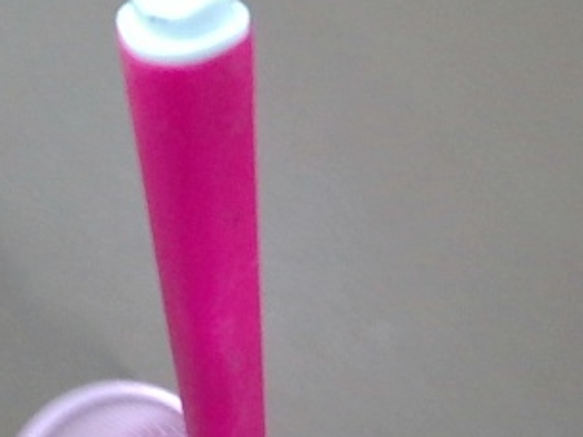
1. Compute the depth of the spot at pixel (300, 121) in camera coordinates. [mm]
approx. 437 mm
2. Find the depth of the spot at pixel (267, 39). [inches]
approx. 18.1 in
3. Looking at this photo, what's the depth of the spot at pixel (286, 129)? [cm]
approx. 43.5 cm
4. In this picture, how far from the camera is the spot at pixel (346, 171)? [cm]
approx. 42.4 cm
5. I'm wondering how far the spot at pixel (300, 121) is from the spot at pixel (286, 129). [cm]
approx. 0.9 cm
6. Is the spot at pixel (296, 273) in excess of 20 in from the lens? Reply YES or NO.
NO
